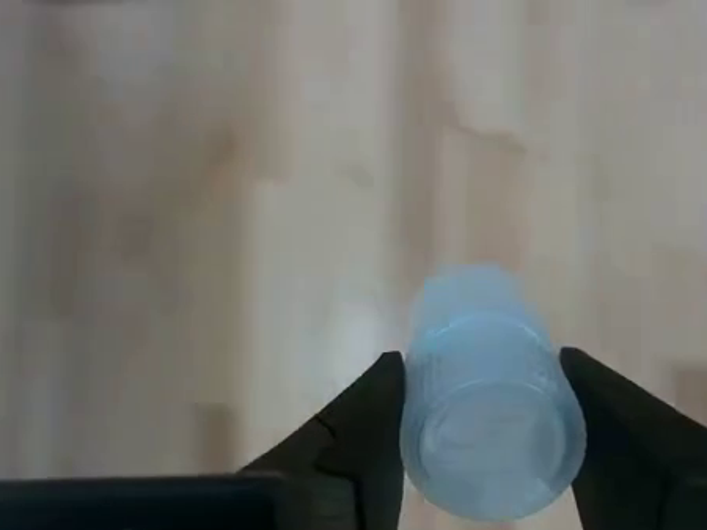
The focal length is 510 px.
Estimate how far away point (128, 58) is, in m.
0.344
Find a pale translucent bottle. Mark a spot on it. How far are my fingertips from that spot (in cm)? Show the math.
Where the fingertips would meet: at (476, 377), depth ≈ 11.0 cm
Pale translucent bottle: at (492, 434), depth ≈ 8.3 cm
Ahead = object depth - fingertip depth = 8.3 - 11.0 = -2.7 cm
Right of the fingertips ≈ 0.0 cm
Down from the fingertips ≈ 0.5 cm
Straight-line distance = √(ahead² + right² + down²) = √((-2.7)² + 0.0² + 0.5²) = 2.7 cm
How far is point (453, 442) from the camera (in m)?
0.083
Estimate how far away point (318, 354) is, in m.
0.319
